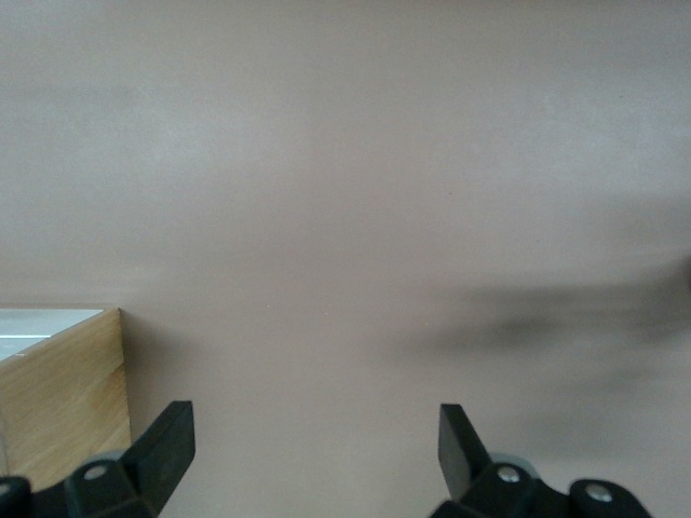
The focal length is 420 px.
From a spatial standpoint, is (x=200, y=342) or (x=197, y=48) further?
(x=200, y=342)

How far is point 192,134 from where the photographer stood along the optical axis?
492 millimetres

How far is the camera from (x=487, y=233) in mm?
516

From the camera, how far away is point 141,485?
0.113 m

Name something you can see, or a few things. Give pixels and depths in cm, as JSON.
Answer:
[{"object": "box", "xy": [66, 399], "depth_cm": 42.9}]

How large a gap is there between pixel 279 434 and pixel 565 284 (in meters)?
0.423

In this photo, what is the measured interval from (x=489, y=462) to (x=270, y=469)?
0.533 m

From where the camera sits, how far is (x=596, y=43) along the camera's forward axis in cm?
47.9

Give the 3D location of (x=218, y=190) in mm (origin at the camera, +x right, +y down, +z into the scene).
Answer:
(-157, -85, 504)

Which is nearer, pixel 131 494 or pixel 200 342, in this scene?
pixel 131 494

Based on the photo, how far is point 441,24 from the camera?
47.4 centimetres

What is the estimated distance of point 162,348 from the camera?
1.768ft

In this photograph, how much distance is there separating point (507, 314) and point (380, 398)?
199 millimetres

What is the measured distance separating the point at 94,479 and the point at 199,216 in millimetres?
437

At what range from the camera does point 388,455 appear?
568mm

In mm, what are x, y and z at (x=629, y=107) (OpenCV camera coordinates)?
(334, -182, 491)

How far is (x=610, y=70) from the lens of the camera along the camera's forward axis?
48.4cm
